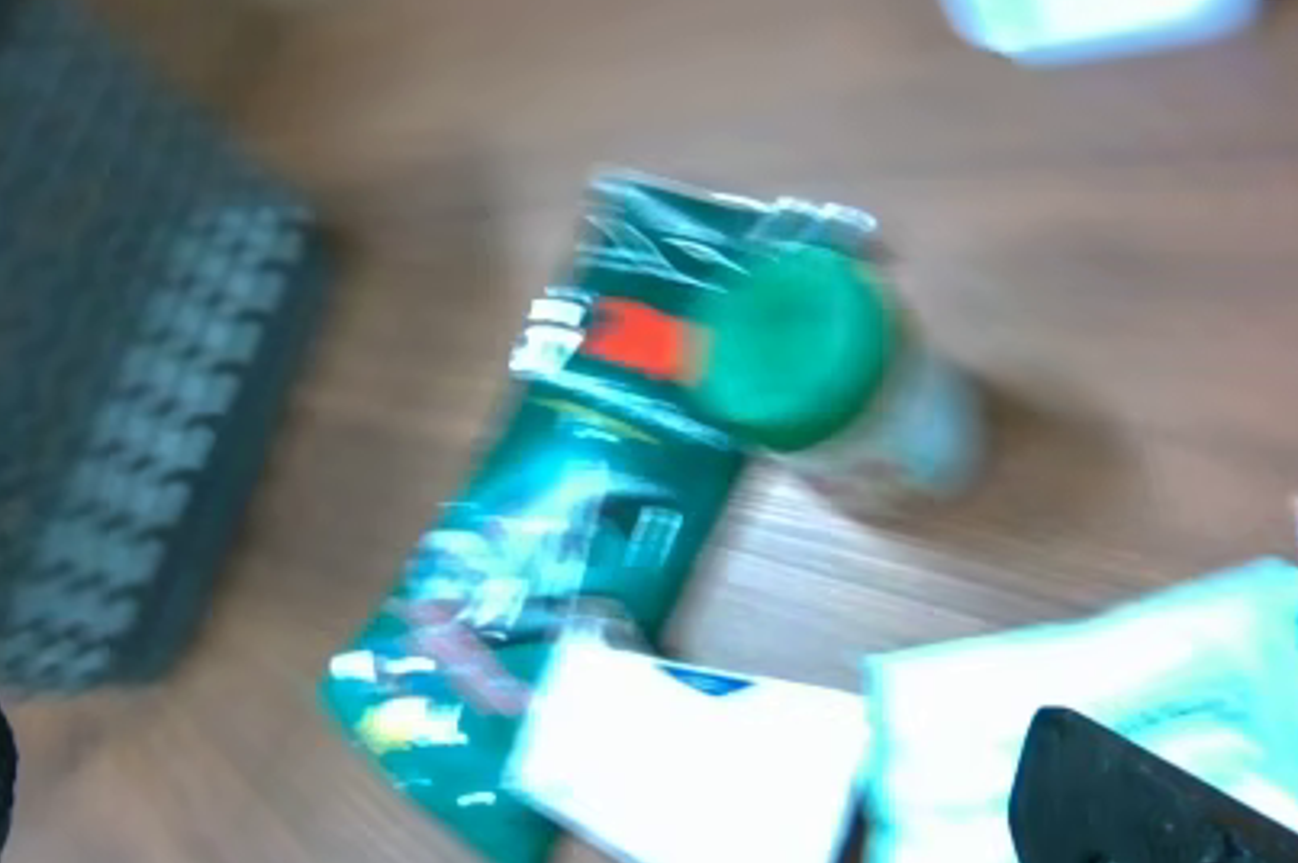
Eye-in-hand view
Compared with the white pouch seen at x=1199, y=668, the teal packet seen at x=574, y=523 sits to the left in the photo.
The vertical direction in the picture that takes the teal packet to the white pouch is down.
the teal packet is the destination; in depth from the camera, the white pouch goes farther
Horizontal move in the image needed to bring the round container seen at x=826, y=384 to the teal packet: left.
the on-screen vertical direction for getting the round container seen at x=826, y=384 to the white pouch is down
